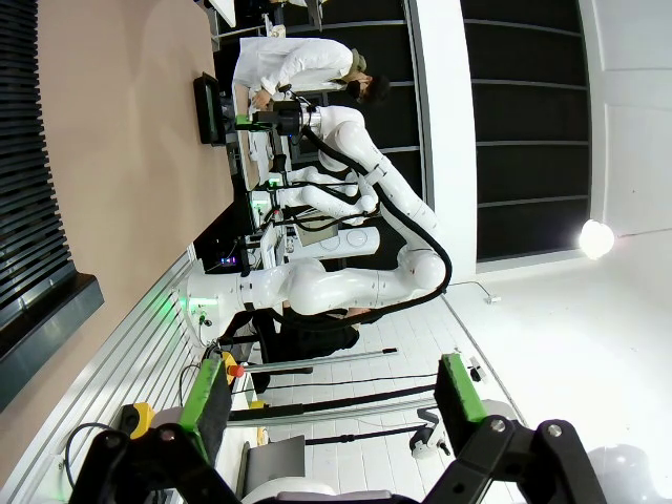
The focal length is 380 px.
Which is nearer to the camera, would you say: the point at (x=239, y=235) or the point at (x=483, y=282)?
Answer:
the point at (x=239, y=235)
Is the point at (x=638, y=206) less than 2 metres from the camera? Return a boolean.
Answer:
false
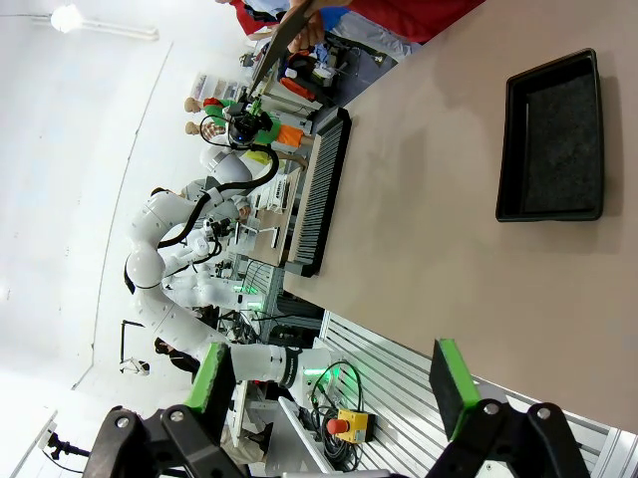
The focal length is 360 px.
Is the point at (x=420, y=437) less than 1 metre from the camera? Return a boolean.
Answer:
true
